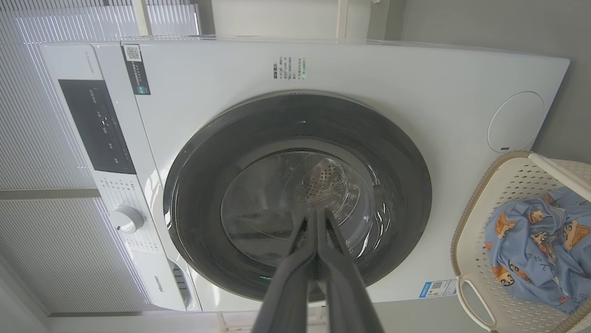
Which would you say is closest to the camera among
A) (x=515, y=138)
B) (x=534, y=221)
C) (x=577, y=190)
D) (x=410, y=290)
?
(x=577, y=190)

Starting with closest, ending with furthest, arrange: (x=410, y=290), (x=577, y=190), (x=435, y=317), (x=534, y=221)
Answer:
(x=577, y=190) → (x=534, y=221) → (x=410, y=290) → (x=435, y=317)

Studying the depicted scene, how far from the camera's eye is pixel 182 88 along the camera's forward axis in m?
0.371

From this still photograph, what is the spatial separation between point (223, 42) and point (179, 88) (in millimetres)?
92

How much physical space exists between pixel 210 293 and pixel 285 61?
0.513 meters

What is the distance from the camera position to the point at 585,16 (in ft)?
1.197

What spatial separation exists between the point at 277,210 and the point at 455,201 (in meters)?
0.358

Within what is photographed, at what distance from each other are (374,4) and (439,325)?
1.212 m

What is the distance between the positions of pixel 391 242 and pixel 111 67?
54.2 cm

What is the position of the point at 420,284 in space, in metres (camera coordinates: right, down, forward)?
(0.309, 0.292, 0.605)

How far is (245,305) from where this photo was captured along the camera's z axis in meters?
0.593

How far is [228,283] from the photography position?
0.519 meters

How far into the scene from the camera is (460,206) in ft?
1.637

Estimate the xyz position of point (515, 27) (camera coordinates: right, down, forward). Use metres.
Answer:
(0.460, -0.292, 0.503)

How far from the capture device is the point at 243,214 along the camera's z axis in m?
0.504

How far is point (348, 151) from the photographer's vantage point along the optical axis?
1.335 ft

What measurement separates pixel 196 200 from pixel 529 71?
58.0cm

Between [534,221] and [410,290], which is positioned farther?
[410,290]

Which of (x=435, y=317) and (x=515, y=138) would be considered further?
(x=435, y=317)

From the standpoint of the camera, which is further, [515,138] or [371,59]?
[515,138]

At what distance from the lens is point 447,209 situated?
19.69 inches

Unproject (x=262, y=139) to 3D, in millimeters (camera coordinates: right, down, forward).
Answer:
(-49, -39, 382)

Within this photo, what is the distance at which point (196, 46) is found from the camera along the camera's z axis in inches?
13.67
